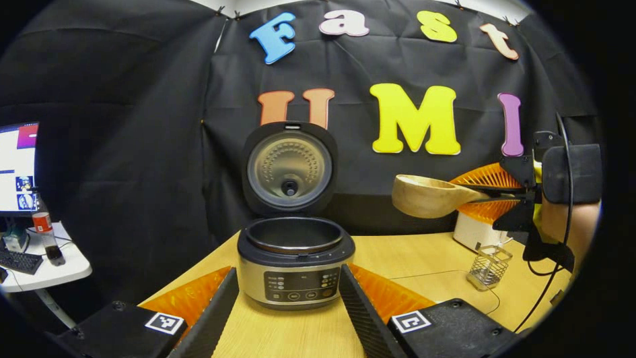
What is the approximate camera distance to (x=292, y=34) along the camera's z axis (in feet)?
2.495

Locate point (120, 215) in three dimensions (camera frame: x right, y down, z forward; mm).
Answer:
(-725, 158, 524)

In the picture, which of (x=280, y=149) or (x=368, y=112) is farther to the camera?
(x=368, y=112)

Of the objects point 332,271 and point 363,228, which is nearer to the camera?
point 332,271

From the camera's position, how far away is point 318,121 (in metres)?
0.766

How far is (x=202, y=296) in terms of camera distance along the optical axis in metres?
0.089

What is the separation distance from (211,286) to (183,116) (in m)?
0.896

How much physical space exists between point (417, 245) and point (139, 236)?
3.374ft

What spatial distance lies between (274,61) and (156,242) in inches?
40.02

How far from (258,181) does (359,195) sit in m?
0.410

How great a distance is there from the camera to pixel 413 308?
8.2cm

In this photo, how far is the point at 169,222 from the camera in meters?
0.699

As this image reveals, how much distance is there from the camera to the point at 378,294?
10.2 centimetres

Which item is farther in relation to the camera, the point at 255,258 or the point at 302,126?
the point at 302,126

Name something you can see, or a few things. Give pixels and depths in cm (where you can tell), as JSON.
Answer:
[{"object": "rice cooker", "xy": [295, 264], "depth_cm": 28.2}, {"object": "wooden spoon", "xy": [430, 195]}, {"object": "monitor", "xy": [1, 166]}, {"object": "wire chopstick holder", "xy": [488, 266]}, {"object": "white appliance", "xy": [473, 231]}]

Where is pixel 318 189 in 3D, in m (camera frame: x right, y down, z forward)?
(0.002, 0.028, 0.490)

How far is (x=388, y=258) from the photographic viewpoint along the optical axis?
55.2 centimetres

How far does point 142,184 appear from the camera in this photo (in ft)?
1.994
